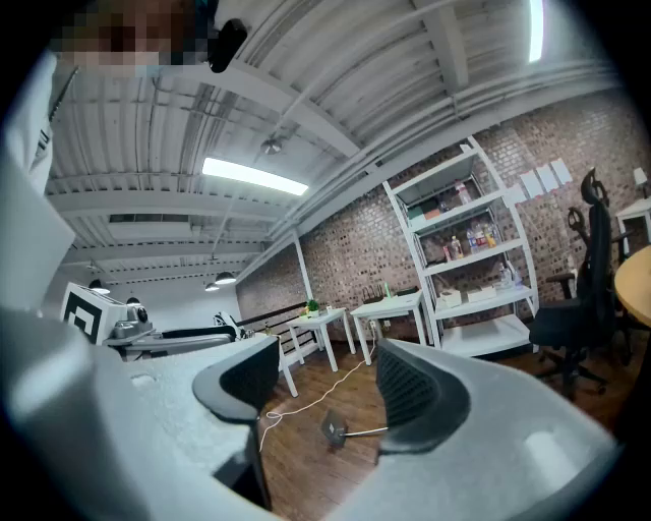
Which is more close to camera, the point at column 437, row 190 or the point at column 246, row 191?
the point at column 437, row 190
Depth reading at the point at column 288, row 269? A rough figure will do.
about 12 feet
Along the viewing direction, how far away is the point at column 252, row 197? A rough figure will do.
about 8 feet
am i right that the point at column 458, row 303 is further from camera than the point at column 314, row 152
no
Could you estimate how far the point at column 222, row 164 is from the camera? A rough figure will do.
about 4 feet
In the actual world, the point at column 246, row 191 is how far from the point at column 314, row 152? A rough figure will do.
about 4 feet
